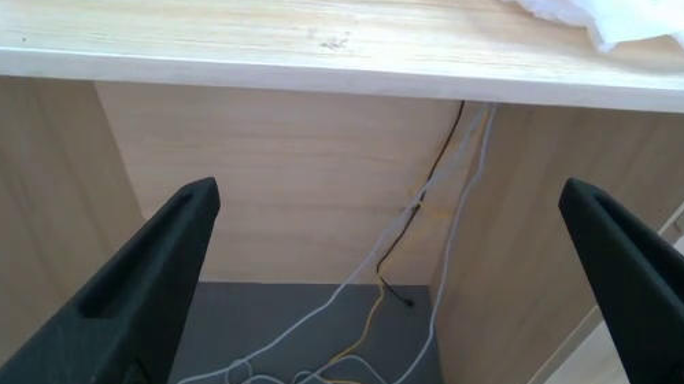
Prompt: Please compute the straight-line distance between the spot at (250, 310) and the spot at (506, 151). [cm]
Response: As the crow flies, the spot at (250, 310) to the spot at (506, 151) is 75.4 cm.

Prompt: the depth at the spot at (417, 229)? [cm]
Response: Looking through the camera, the spot at (417, 229) is about 108.8 cm away.

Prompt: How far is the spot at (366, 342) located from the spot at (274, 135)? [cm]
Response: The direct distance between the spot at (366, 342) and the spot at (274, 135) works out to 57.8 cm.

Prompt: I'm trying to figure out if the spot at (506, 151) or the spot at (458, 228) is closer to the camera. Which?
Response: Of the spot at (506, 151) and the spot at (458, 228), the lower depth value goes to the spot at (506, 151).

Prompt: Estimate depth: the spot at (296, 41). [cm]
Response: Along the camera's viewing axis, the spot at (296, 41) is 33.3 cm out.

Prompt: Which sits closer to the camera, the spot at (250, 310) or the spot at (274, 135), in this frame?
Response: Depth-wise, of the spot at (250, 310) and the spot at (274, 135), the nearer is the spot at (274, 135).

